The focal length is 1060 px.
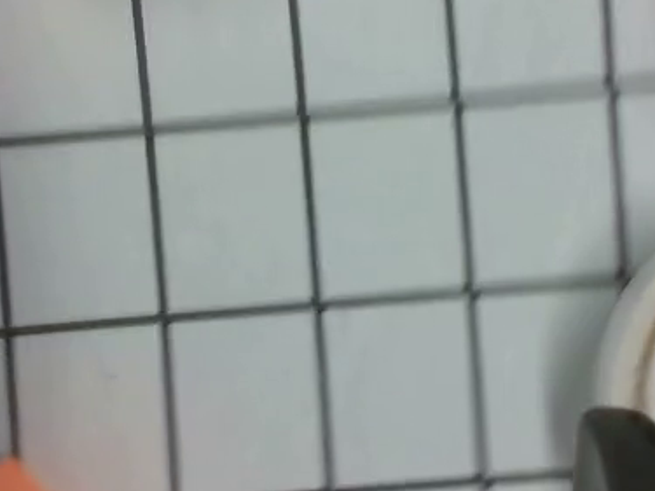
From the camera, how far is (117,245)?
276 mm

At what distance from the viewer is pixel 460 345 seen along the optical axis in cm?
27.4

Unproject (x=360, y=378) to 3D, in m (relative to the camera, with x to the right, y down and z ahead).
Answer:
(0.009, 0.034, 0.275)

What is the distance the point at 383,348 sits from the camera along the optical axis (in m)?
0.275

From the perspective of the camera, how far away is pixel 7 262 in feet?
0.909

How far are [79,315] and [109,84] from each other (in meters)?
0.060

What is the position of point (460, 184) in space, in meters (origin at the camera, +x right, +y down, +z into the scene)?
(0.034, -0.016, 0.273)

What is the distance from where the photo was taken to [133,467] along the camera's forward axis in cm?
27.7

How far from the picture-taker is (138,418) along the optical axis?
27.7 cm

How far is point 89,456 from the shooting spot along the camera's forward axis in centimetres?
27.7

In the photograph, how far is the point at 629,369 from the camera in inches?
10.45

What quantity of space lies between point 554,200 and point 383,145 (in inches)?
1.82

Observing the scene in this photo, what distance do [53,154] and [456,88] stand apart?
105mm

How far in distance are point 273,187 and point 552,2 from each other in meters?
0.086

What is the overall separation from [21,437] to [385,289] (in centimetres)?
10.1

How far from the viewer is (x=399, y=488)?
0.275 meters

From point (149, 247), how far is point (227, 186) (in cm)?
2.6

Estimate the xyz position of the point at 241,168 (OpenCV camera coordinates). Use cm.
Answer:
(-2.2, -2.0, 27.4)
